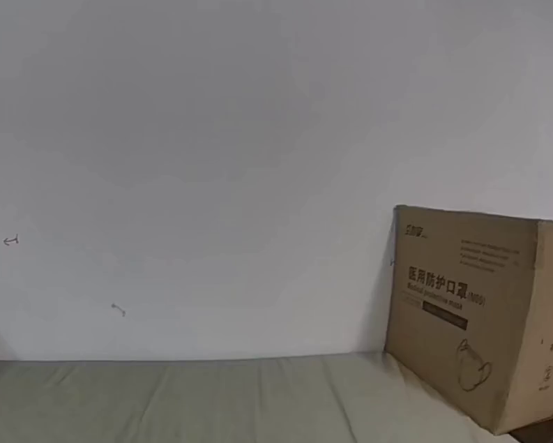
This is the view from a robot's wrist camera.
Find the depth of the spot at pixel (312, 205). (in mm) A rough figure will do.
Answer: 1268
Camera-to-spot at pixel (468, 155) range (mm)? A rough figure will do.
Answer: 1425
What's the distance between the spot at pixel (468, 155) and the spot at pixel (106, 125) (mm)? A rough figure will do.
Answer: 1265
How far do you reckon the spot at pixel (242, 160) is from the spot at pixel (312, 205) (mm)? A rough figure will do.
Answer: 258
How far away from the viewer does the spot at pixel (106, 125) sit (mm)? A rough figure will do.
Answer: 1070
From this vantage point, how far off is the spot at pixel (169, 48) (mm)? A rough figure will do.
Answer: 1112
